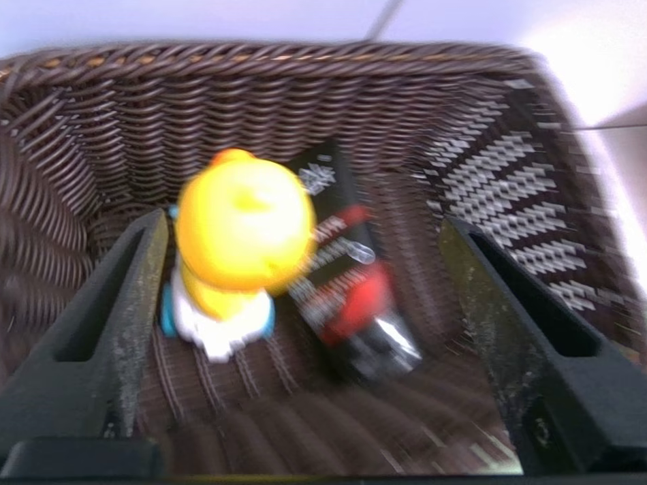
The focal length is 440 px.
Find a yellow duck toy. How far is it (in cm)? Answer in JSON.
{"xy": [244, 216], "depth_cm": 14.4}
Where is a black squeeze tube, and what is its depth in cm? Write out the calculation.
Pixel: (341, 295)
Edge pixels: (292, 284), (377, 252)
Size in the image = √((377 - 292)² + (284 - 252)²) = 91 px
True size ≈ 4.8 cm
Distance from the camera = focal length · true size / size in the image = 440 · 4.8 / 91 = 23.2 cm
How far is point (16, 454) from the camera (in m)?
0.063
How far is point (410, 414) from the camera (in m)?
0.207
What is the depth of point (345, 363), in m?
0.226
